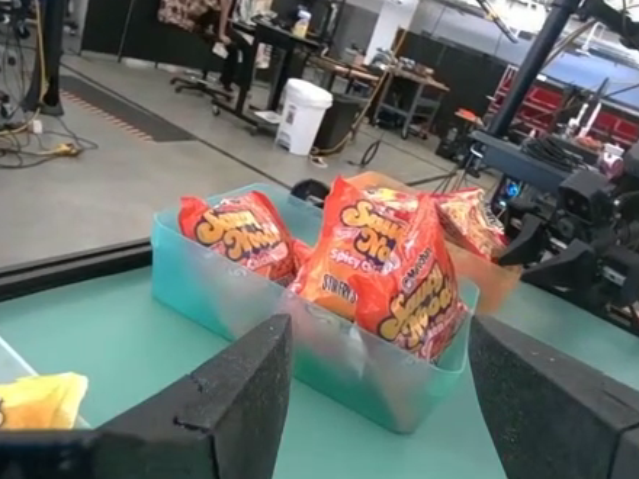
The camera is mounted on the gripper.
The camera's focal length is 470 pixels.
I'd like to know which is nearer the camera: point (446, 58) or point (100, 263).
point (100, 263)

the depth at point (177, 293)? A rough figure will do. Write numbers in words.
thirty-seven centimetres

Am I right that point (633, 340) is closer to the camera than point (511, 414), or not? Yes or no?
no

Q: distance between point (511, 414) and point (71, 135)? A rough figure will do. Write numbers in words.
three hundred forty centimetres

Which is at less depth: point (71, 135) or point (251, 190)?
point (251, 190)

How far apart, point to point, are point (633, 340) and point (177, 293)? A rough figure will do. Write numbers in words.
fifty-nine centimetres

